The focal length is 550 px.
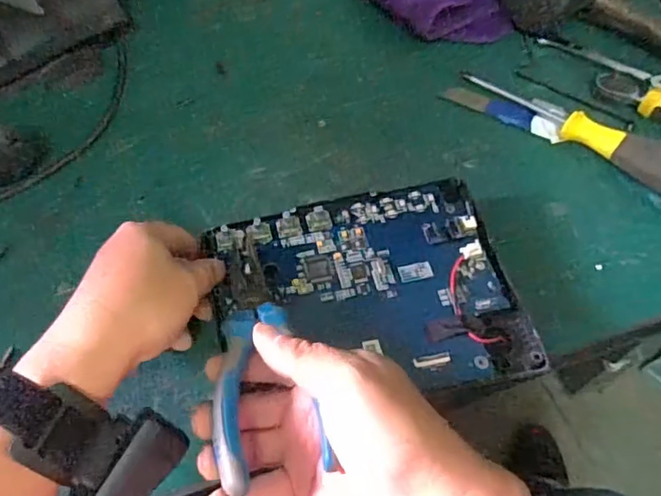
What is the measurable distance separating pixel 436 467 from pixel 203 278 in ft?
0.527

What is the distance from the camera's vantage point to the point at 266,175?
42.5 cm

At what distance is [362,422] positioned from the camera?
0.769 ft

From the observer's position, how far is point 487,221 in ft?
1.367

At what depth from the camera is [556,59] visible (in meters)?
0.499

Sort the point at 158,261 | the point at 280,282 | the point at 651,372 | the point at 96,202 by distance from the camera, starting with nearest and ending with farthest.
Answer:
1. the point at 158,261
2. the point at 280,282
3. the point at 96,202
4. the point at 651,372

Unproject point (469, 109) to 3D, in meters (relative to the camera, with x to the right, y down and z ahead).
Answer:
(0.113, -0.116, 0.472)

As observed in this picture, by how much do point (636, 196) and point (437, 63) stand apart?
188mm

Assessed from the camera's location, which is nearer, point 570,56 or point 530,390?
point 570,56

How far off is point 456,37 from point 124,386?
1.329 ft

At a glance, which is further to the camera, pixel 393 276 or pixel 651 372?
pixel 651 372

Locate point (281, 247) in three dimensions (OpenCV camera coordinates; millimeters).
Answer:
(-33, 0, 362)

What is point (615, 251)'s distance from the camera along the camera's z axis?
1.332 feet

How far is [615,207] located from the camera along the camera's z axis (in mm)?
425

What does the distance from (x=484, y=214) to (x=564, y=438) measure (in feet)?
3.037

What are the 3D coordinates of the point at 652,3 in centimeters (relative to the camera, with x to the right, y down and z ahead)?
(29.5, -22.7, 54.6)

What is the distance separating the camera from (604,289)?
39.3cm

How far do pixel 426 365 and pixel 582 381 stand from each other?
3.222 ft

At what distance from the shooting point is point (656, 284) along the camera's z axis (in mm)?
400

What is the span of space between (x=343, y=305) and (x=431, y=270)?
0.060 metres

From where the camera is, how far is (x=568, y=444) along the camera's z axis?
1.169m

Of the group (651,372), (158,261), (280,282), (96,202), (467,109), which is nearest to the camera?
(158,261)

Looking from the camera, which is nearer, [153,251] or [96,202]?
[153,251]
